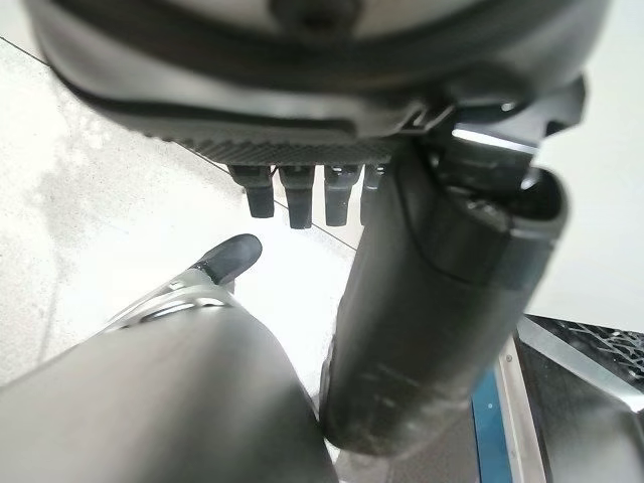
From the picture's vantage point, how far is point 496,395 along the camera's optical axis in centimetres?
46.6

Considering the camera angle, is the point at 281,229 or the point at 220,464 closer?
the point at 220,464

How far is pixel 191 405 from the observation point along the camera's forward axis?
0.085 metres

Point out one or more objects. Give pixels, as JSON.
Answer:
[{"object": "pale speckled floor", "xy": [82, 201]}]

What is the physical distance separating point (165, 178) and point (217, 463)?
61.4 centimetres

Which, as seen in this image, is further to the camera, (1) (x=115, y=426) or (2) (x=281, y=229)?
(2) (x=281, y=229)

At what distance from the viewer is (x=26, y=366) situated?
0.504m

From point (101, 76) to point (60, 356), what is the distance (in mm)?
141

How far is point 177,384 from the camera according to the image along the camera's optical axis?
0.092 meters

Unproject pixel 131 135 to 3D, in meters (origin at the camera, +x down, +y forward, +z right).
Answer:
(-0.221, 0.565, -0.379)

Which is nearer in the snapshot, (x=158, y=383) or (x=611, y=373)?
(x=158, y=383)

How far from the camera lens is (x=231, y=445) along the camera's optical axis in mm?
88

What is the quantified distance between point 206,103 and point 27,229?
679 mm

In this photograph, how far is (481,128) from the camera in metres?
0.048

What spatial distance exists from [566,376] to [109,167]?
3.181ft

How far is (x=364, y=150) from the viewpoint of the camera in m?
0.061

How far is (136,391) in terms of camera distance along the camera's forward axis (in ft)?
0.292

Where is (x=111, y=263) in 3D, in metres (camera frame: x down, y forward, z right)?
(0.015, 0.551, -0.404)
